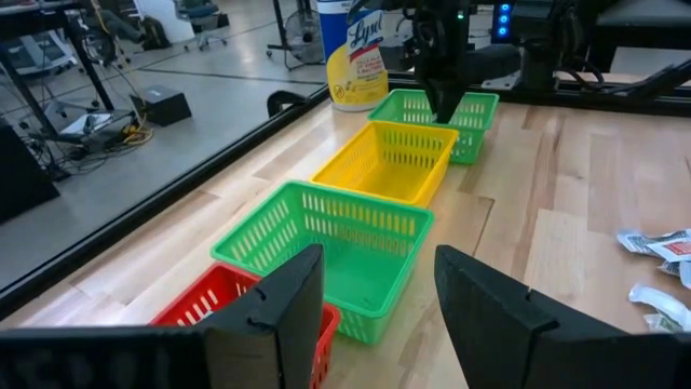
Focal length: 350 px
horizontal and vertical gripper correction for the thin white packet located at column 646, row 295 (millimeters): right 217, down 105
closest to fingertips between the red plastic bin located at column 224, row 282 and the yellow bin located at column 390, row 163: red plastic bin
fingertip-to-small packet located at column 673, row 249 lateral offset (millimeters): right 257
TCP to the thin white packet located at column 646, row 295 along tool axis (millimeters): 127
